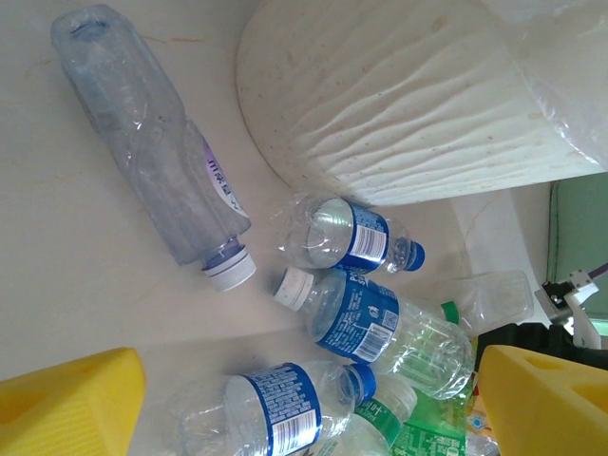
Relative to the gripper in the camera image, which side does the hard blue cap at (416, 258) occupy, right or left?
right
Suppose a check flags an error unless the hard blue cap at (416, 258) sits right of the gripper from the camera's view. Would the check pass?
yes
